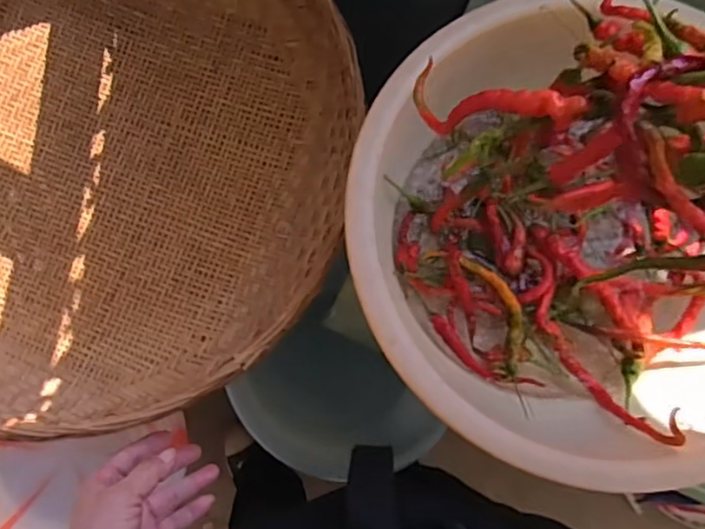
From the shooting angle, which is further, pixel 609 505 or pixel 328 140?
pixel 609 505

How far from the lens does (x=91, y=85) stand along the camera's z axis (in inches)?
22.20

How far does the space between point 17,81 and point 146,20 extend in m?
0.144

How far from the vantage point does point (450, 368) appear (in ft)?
1.615

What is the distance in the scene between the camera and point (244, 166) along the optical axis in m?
0.569

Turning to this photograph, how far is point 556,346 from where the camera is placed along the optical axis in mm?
517

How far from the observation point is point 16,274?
1.697ft

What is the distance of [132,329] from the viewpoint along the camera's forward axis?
1.704 ft

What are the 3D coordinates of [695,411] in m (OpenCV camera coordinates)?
(0.233, 0.103, 0.476)

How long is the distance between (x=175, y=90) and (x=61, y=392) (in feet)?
1.016

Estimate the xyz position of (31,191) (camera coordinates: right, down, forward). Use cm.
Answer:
(-31.5, -7.2, 54.0)

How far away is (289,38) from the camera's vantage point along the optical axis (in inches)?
22.74

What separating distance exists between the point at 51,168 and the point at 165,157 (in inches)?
4.47

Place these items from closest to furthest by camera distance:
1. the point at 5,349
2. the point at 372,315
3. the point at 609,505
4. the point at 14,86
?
the point at 372,315, the point at 5,349, the point at 14,86, the point at 609,505

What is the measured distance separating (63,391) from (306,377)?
48.4cm

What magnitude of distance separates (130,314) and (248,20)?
1.022ft

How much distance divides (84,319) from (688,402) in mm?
484

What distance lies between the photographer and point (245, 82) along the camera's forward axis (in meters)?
0.583

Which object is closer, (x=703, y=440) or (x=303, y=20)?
(x=703, y=440)

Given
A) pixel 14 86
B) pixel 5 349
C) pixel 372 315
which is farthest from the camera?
pixel 14 86

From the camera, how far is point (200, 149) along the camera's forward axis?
0.570 metres

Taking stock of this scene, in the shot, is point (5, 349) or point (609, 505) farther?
point (609, 505)

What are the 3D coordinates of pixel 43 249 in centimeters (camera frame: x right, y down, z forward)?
(-29.5, -1.5, 52.7)
